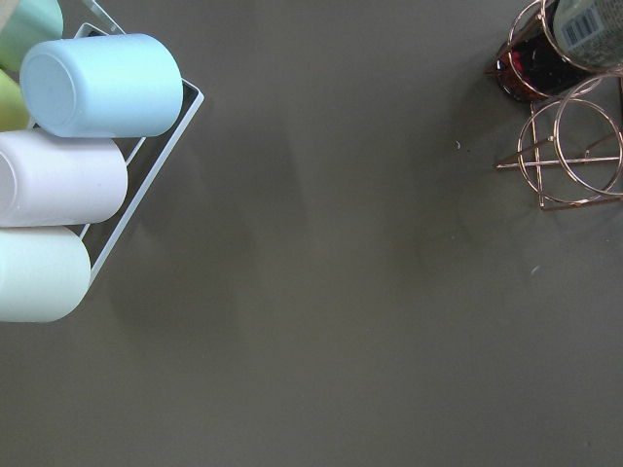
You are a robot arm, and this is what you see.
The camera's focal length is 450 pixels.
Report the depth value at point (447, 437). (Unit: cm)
42.0 cm
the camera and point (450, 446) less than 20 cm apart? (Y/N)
N
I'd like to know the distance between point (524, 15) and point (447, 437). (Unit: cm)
40.4 cm
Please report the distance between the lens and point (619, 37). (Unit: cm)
27.7 cm
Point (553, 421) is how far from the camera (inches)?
16.5 in
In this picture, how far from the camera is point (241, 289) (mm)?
426 mm
